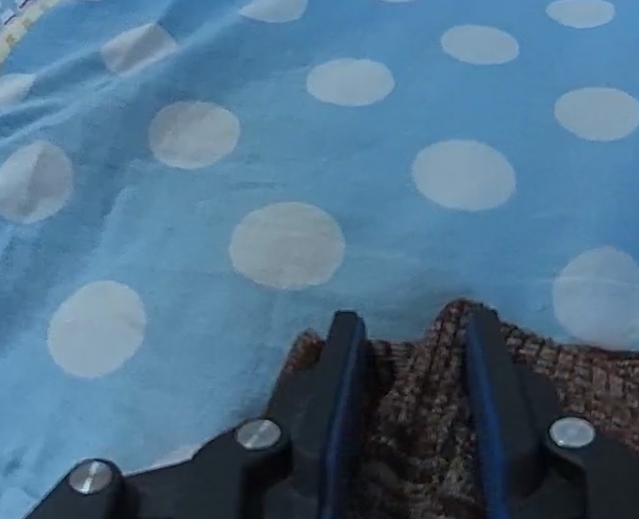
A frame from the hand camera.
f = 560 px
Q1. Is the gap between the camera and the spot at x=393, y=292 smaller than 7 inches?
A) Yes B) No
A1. A

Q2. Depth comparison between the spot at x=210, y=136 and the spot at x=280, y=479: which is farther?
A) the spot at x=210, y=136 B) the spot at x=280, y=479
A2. A

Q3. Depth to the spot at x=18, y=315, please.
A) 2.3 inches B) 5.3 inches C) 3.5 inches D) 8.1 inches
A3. B

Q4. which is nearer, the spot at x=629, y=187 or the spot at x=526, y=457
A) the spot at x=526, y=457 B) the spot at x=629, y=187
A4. A

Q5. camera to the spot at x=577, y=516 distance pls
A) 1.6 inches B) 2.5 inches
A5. B

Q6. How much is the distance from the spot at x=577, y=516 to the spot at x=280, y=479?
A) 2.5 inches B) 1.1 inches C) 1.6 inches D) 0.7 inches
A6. C

